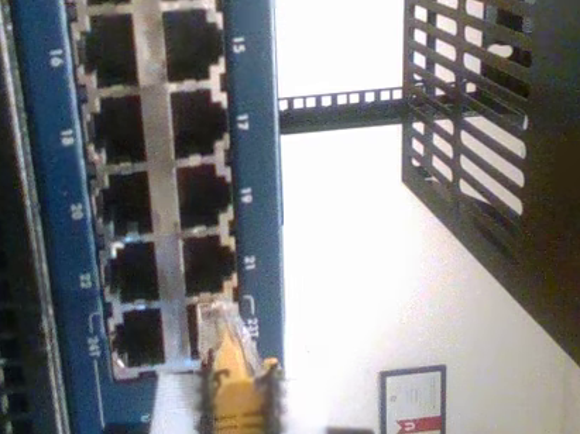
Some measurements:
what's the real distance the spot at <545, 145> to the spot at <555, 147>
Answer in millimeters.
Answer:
9
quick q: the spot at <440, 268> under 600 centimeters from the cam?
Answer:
Yes
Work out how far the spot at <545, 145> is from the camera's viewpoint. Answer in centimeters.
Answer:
39.1
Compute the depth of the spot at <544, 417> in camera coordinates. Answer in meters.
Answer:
3.036
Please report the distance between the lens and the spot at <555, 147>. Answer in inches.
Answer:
15.0
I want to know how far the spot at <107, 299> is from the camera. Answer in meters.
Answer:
0.165
